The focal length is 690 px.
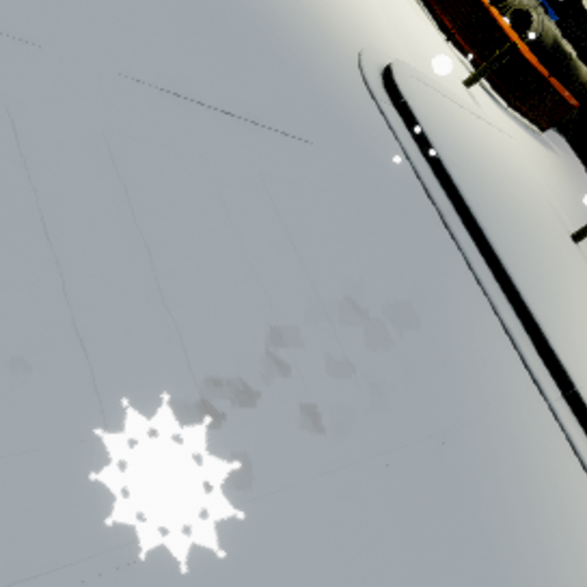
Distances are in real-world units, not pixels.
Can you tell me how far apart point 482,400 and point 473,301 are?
1.49 metres

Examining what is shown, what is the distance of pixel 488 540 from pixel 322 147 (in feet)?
12.3

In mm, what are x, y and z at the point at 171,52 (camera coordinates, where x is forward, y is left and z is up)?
(5578, 916, 1919)

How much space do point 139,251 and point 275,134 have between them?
243 centimetres

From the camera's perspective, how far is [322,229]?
5743 millimetres

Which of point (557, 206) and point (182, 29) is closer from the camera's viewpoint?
point (182, 29)

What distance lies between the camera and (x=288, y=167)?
5907 millimetres

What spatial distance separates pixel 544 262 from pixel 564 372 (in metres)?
2.42

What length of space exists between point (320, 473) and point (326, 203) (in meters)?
2.64

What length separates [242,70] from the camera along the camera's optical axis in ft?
20.8

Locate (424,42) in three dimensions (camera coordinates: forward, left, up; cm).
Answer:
(1262, -251, 486)

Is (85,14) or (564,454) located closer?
(85,14)

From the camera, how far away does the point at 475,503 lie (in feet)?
16.7

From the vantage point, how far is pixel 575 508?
6.26 meters

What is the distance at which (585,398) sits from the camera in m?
7.30

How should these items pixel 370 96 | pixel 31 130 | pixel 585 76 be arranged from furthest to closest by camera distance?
pixel 585 76 > pixel 370 96 > pixel 31 130

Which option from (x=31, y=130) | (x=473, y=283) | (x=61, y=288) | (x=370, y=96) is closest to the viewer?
(x=61, y=288)

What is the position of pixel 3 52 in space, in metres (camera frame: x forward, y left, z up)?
(4.21, 1.58, 1.39)

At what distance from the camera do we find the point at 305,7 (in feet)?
28.8

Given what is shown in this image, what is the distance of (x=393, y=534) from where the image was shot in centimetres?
428

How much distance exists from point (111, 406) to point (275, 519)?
100 cm

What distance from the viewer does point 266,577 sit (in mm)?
3484

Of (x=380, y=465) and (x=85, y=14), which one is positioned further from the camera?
(x=85, y=14)
